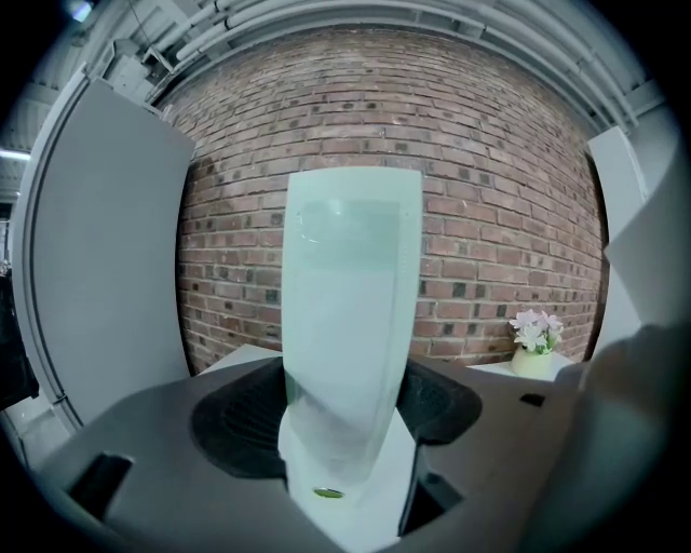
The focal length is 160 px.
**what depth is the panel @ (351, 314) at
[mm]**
It's about 64mm away.

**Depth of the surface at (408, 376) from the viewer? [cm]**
Around 7cm.

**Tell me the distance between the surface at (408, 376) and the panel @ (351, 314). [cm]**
Estimated: 5cm.

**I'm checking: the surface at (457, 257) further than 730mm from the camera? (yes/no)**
no

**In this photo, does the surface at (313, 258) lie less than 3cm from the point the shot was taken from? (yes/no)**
no

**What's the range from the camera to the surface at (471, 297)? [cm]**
41cm or so.

